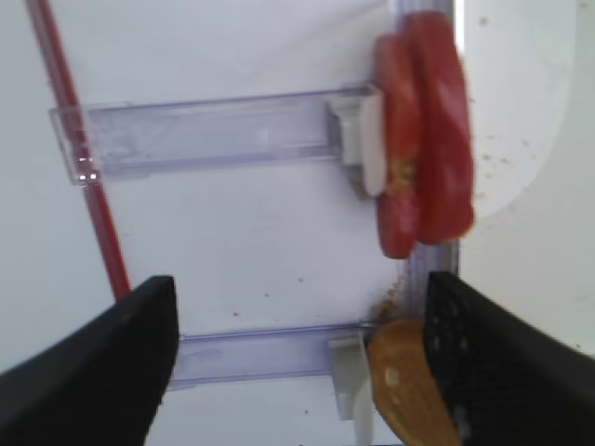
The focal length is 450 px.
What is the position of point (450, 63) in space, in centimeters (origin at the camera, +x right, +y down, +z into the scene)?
(5.2, -4.8, 15.7)

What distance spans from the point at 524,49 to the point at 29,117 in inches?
9.42

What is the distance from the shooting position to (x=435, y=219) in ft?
0.577

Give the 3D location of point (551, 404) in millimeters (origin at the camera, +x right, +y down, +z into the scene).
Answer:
(36, 29, 65)

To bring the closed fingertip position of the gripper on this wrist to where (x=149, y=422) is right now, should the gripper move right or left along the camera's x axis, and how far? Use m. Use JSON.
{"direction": "left", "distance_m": 0.034}

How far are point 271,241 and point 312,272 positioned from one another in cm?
3.1

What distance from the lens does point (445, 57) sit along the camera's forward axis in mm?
158

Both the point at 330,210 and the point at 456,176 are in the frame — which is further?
the point at 330,210

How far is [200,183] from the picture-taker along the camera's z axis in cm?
23.9

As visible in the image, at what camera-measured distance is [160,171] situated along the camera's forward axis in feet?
0.777

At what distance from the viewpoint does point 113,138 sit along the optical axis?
230mm

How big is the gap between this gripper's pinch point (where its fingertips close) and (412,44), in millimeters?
103

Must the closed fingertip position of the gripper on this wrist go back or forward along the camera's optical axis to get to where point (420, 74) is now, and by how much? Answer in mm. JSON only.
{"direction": "forward", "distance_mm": 40}

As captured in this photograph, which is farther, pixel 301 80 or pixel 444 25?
pixel 301 80

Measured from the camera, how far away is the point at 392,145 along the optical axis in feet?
0.575

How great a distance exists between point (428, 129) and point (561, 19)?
10.0 centimetres

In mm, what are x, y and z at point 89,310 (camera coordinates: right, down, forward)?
(-123, 64, 269)

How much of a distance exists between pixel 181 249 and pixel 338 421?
156 mm

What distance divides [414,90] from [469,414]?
107 millimetres

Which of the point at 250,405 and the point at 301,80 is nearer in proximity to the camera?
the point at 301,80

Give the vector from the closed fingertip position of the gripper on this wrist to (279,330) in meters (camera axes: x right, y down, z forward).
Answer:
(-0.013, 0.049, 0.153)

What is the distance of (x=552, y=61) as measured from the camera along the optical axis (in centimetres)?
21.4

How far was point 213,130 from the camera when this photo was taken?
0.228 metres

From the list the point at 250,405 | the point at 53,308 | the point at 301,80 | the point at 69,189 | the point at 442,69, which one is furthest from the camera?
the point at 250,405

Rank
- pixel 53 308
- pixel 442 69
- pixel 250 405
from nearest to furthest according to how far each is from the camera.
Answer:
pixel 442 69 → pixel 53 308 → pixel 250 405

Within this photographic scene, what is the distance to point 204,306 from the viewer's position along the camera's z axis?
0.879 ft

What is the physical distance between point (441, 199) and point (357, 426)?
12.2 cm
